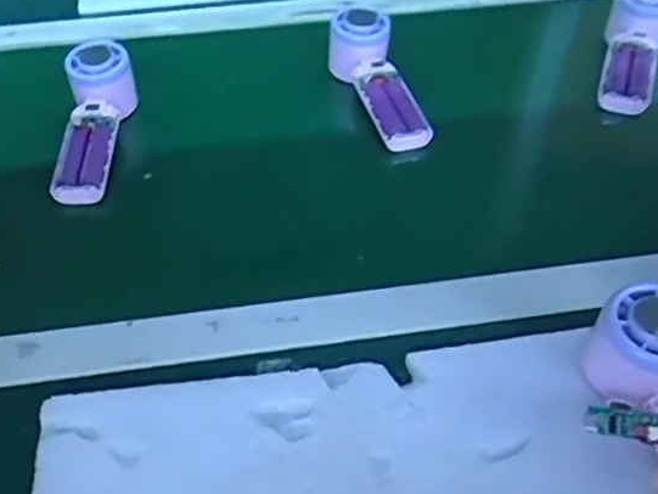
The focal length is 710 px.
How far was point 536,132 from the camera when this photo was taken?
36.02 inches

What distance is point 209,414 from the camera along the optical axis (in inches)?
16.36

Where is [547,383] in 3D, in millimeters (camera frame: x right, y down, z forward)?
(134, 84, 449)

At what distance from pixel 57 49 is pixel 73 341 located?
1.357ft

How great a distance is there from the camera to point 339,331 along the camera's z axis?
0.48m

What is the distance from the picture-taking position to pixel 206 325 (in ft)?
1.57

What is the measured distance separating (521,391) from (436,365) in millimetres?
54

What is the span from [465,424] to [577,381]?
0.08 metres

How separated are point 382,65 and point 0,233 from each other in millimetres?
410

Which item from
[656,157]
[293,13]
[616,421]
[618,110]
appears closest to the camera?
[616,421]

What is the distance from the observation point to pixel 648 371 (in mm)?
402

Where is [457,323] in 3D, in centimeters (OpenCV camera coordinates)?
(8.6, 5.1, 48.9)

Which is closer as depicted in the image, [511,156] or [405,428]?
[405,428]

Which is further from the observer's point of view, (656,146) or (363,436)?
(656,146)

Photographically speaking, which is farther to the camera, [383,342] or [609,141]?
[609,141]

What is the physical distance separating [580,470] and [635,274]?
7.00 inches

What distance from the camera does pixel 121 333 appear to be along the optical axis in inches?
18.51

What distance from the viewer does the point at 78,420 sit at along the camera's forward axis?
409 mm

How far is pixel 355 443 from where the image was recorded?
0.41 metres

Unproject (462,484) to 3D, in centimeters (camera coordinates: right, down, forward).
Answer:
(7.3, 13.1, 39.8)

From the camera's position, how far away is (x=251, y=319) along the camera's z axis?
0.48 meters

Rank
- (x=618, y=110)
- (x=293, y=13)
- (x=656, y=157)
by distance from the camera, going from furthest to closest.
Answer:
(x=656, y=157)
(x=293, y=13)
(x=618, y=110)

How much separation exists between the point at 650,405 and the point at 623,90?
1.145 feet
